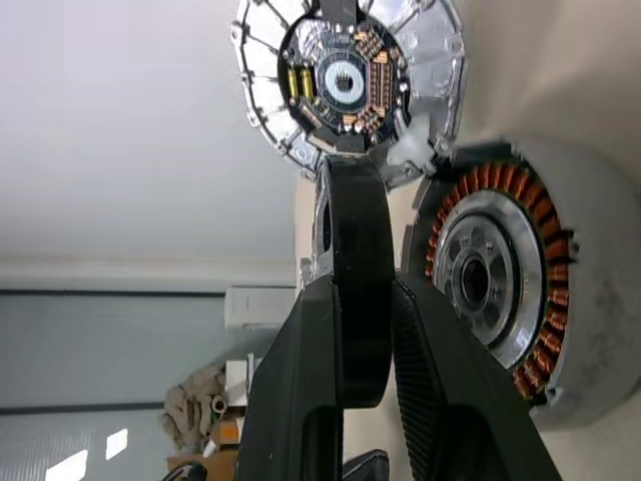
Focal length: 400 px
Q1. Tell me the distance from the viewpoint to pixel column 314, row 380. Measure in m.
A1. 0.061 m

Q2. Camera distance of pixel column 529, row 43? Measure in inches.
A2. 6.0 in

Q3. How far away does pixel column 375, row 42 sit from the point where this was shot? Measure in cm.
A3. 14.4 cm

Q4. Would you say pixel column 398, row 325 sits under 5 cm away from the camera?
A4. no

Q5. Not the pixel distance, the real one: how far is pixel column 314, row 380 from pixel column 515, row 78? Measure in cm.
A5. 15.3 cm

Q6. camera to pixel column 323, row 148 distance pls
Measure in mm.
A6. 172 mm

